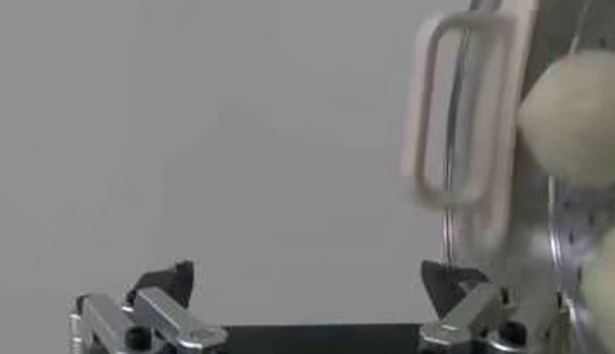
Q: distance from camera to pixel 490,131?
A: ~37.1 cm.
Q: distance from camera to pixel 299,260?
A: ~60.4 cm.
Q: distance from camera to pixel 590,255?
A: ~34.7 cm.
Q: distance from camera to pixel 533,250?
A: ~37.7 cm.
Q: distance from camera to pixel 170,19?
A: ~55.8 cm.
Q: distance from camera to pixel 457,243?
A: ~38.1 cm.
